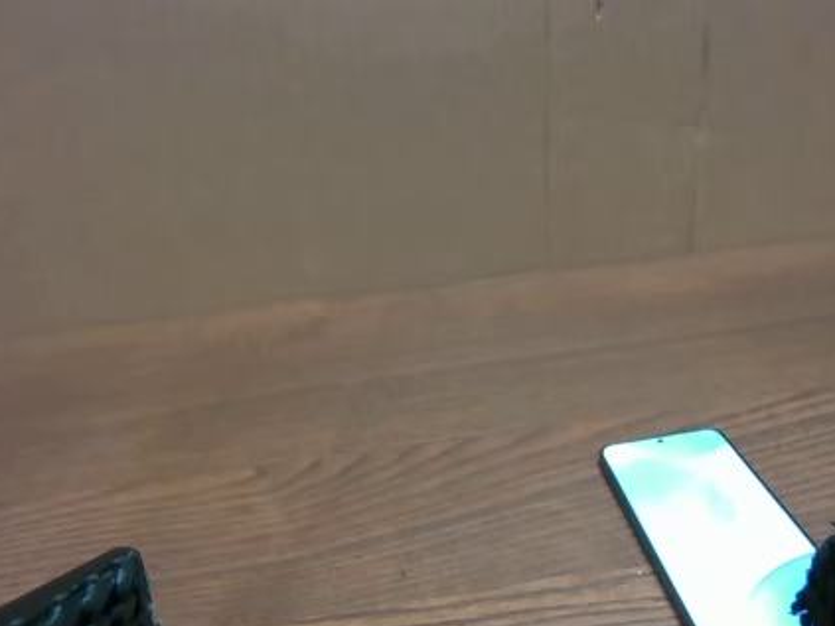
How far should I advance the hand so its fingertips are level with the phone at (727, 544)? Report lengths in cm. Estimated 16.3 cm.
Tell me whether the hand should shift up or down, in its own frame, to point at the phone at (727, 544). You'd move down.
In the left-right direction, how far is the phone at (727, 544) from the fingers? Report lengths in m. 0.126 m to the right.
